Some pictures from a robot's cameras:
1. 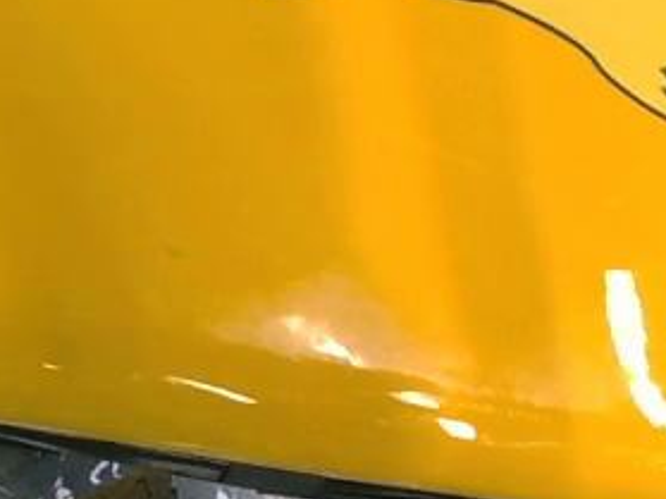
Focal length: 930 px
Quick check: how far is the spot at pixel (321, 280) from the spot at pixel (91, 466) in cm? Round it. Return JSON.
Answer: {"result_cm": 24}
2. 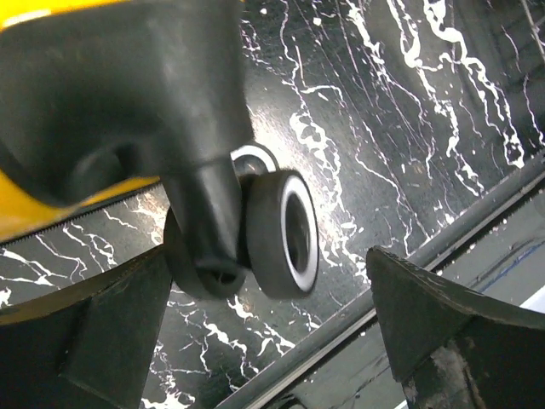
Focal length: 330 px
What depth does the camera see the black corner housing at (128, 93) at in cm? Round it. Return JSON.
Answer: {"result_cm": 8}
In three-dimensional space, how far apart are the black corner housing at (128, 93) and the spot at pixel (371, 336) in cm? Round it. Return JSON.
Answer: {"result_cm": 38}
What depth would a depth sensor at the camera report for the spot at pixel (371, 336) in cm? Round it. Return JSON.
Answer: {"result_cm": 38}
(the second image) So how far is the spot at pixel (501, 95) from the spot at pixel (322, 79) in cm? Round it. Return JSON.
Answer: {"result_cm": 20}
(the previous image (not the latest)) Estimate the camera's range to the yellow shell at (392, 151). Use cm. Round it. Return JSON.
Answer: {"result_cm": 19}
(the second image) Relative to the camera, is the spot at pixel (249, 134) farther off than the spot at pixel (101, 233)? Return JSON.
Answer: {"result": false}
